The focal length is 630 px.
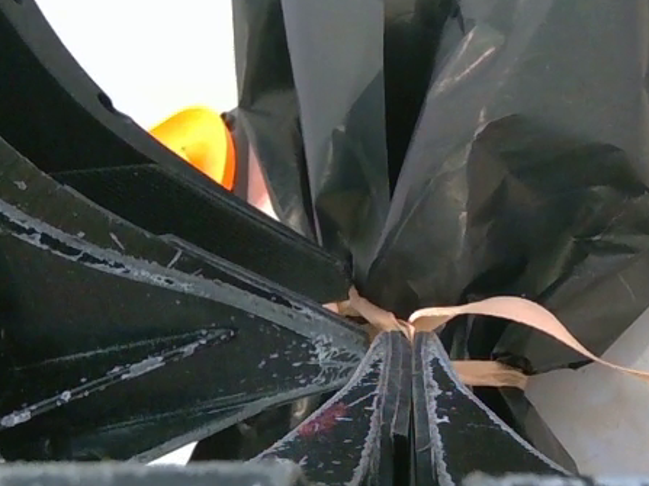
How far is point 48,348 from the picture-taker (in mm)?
141

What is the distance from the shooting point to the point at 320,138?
0.198 meters

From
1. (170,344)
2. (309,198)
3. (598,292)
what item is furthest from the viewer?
(309,198)

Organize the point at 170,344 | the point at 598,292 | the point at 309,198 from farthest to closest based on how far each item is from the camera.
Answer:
the point at 309,198 → the point at 598,292 → the point at 170,344

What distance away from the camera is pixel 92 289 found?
13.4 cm

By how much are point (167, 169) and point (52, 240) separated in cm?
4.8

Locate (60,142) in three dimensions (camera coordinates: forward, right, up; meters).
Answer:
(0.159, -0.061, 0.023)

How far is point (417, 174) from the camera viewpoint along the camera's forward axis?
0.164 m

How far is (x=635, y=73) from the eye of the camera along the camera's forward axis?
148 mm

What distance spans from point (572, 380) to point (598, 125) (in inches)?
3.73

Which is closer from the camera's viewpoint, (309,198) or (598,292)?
(598,292)

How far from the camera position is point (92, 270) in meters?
0.131

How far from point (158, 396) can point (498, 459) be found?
0.095 m

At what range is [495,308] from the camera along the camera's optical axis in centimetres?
14.6

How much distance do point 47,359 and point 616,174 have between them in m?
0.139

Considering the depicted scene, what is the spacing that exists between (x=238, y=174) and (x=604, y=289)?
23.2cm

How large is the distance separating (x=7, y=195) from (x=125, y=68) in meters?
0.428

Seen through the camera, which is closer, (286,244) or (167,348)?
(167,348)

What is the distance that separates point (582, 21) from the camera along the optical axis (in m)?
0.149

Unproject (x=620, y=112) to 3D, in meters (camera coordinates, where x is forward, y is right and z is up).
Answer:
(0.148, 0.074, 0.033)

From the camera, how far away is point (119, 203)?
167 millimetres

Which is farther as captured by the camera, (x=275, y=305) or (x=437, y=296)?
(x=437, y=296)

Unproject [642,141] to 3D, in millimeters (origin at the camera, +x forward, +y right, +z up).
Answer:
(150, 81, 26)
